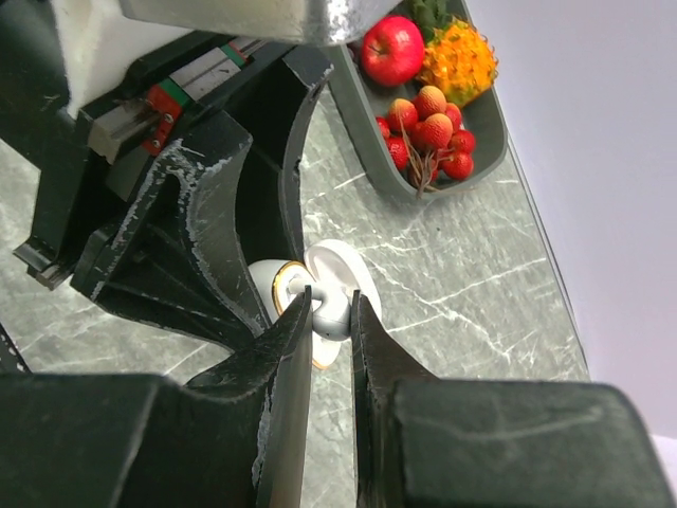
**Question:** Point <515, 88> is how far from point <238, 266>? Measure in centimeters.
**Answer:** 70.7 cm.

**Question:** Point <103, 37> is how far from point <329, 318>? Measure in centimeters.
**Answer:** 9.6 cm.

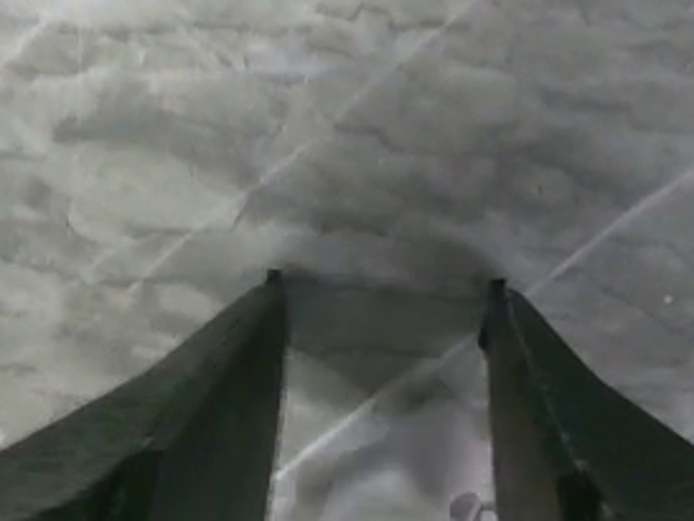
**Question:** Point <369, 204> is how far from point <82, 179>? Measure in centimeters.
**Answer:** 4.1 cm.

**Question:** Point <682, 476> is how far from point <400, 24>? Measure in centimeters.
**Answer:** 6.9 cm.

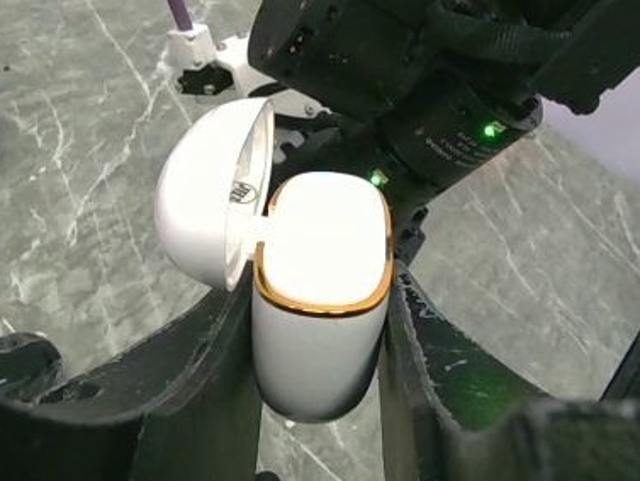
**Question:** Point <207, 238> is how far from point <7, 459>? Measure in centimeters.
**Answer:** 7.9 cm.

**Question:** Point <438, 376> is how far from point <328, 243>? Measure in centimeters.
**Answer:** 4.5 cm.

